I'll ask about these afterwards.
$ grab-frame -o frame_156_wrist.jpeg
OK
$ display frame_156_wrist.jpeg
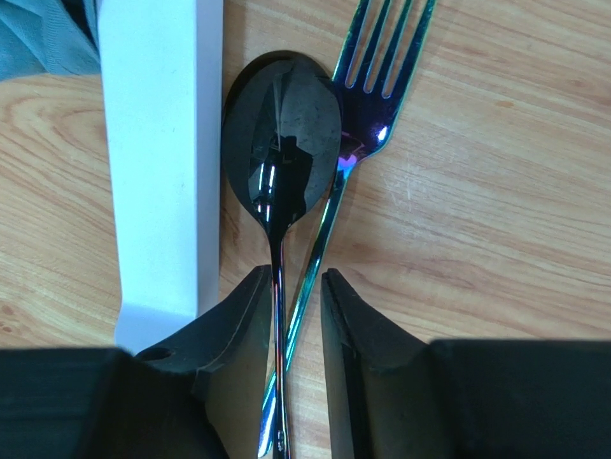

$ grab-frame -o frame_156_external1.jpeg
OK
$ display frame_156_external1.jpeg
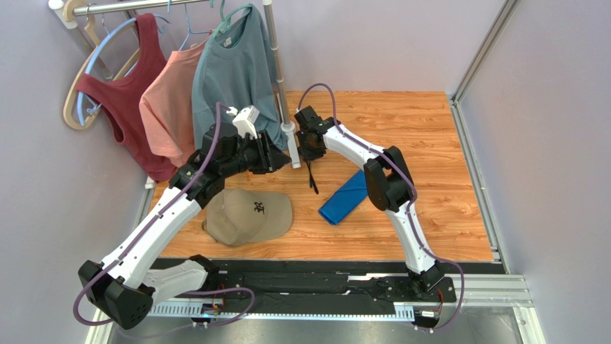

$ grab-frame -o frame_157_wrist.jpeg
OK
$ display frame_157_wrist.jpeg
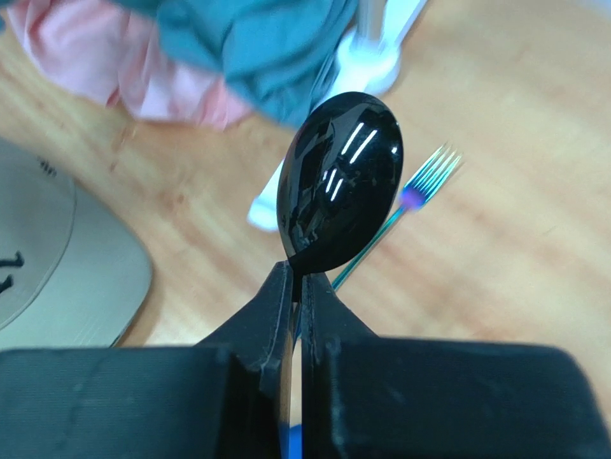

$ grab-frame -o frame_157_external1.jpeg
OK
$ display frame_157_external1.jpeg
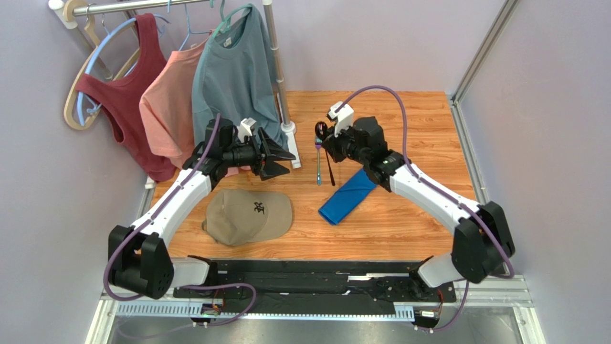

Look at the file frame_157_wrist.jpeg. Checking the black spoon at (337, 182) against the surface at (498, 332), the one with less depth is the black spoon at (337, 182).
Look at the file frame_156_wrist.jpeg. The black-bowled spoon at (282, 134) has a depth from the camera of 12.8 centimetres.
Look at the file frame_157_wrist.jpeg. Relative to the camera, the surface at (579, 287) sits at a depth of 34.1 centimetres.
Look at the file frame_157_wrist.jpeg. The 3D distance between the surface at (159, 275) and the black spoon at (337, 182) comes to 28.7 centimetres.
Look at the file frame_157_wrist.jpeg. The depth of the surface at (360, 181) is 11.4 centimetres.
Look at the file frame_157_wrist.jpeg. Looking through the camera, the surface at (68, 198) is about 36.4 centimetres away.
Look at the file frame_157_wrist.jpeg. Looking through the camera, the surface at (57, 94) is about 42.4 centimetres away.
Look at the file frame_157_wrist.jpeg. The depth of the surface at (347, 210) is 11.7 centimetres.
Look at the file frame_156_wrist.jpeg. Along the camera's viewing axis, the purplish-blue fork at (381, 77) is 12.9 centimetres out.
